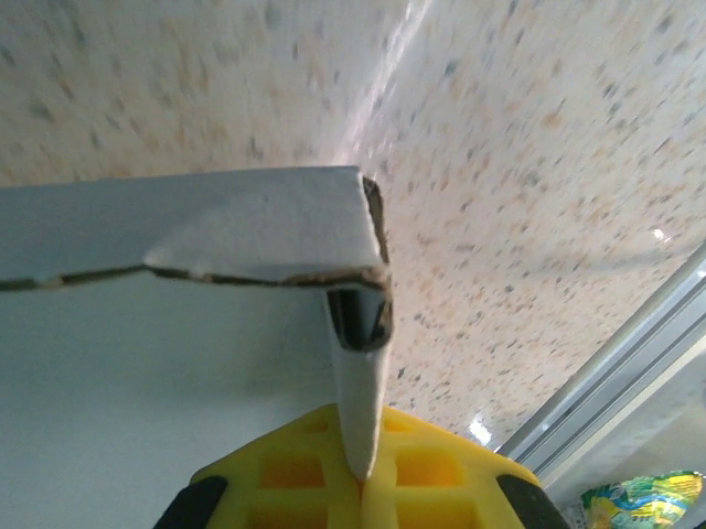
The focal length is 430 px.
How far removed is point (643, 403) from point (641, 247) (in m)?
0.146

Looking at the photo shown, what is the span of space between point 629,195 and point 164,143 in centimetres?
13.7

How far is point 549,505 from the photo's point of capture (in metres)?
0.056

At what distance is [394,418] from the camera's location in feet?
0.272

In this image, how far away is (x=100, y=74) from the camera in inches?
2.95

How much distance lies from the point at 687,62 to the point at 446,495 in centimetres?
12.7

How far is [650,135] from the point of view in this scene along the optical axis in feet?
0.410

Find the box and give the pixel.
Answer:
(265, 237)

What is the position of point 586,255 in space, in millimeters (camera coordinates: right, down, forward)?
(81, -5, 150)

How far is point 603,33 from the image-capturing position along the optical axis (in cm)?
10.1

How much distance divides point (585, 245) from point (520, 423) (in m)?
0.110

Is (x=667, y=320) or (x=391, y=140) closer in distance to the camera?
(x=391, y=140)

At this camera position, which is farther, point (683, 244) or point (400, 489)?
point (683, 244)

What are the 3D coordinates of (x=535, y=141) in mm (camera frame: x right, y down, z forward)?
(48, -34, 113)

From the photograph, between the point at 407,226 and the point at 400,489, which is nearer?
the point at 400,489

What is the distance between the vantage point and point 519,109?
106 millimetres

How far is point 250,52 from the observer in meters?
0.080

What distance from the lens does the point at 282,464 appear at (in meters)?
0.071
